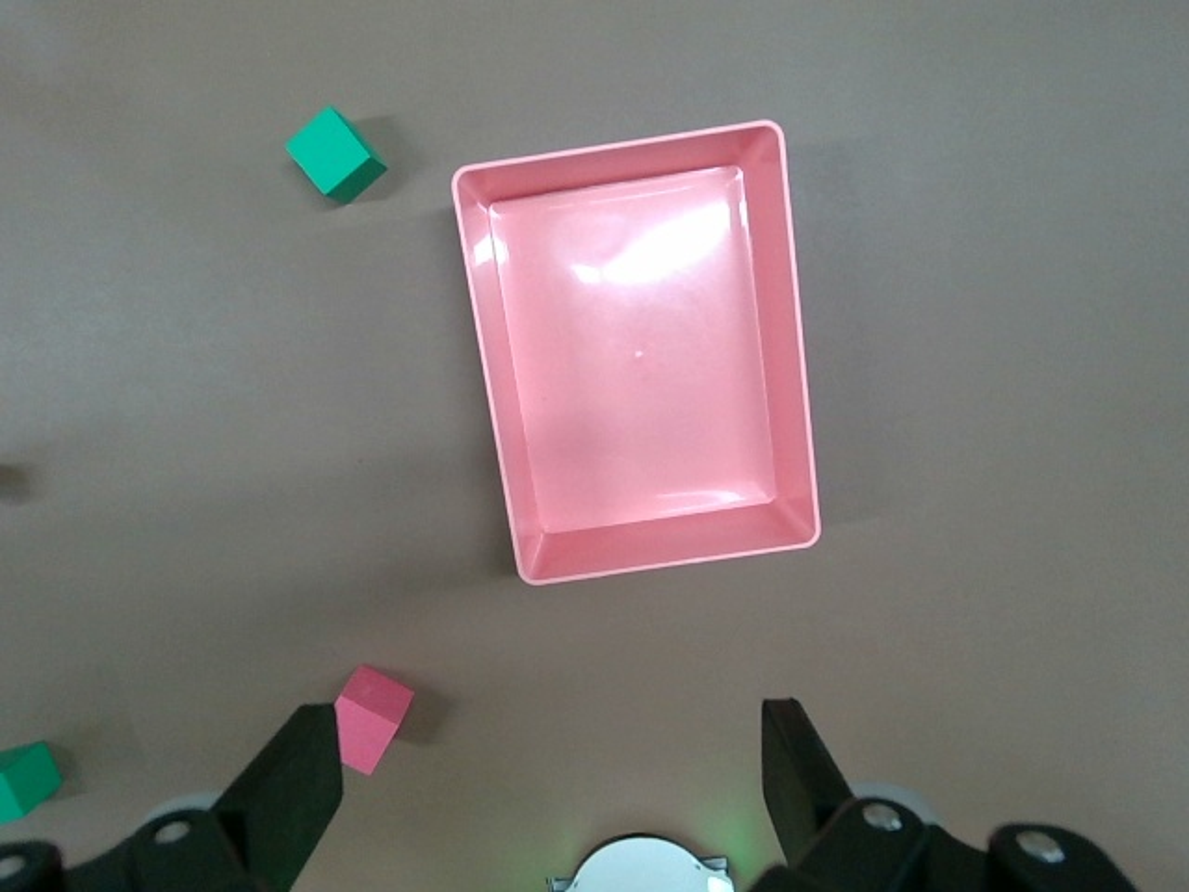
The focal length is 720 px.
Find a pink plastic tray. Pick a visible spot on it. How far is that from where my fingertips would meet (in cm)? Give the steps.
Where the fingertips would meet: pixel (551, 710), depth: about 16.4 cm
Pink plastic tray: pixel (634, 274), depth: about 61.9 cm
Forward = object depth - fingertip depth = 61.9 - 16.4 = 45.5 cm
Right of the fingertips: about 4.1 cm
Down from the fingertips: about -21.0 cm
Total distance = sqrt(forward^2 + right^2 + down^2) = sqrt(45.5^2 + 4.1^2 + (-21.0)^2) = 50.3 cm
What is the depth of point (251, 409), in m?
0.646
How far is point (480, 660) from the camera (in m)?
0.695
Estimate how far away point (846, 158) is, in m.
0.599
